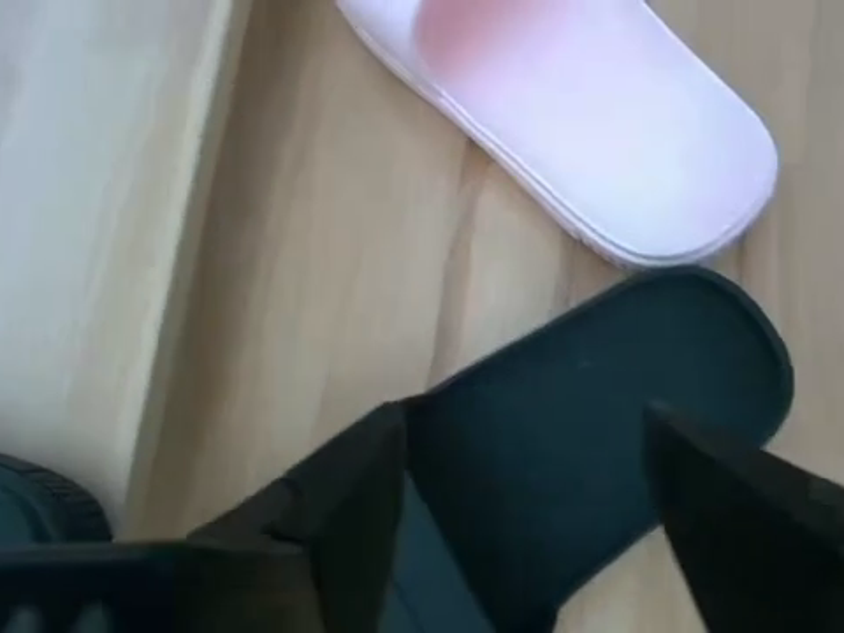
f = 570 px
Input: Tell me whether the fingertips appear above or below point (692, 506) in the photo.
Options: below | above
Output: above
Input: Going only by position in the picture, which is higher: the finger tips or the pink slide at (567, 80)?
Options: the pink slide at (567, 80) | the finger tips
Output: the pink slide at (567, 80)
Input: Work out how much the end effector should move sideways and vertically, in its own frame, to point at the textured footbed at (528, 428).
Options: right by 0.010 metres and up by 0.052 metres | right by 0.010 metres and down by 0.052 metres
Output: right by 0.010 metres and down by 0.052 metres
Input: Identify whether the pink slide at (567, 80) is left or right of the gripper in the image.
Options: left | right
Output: right
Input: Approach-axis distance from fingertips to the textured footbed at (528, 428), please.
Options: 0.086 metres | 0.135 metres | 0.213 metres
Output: 0.086 metres
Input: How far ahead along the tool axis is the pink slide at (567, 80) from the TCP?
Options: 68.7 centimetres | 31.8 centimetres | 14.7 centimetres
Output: 14.7 centimetres
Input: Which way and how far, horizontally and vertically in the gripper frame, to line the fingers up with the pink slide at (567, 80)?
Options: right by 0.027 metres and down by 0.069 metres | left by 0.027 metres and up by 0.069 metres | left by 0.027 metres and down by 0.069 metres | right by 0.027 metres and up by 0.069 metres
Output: right by 0.027 metres and up by 0.069 metres
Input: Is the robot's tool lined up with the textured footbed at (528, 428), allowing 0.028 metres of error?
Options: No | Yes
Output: No
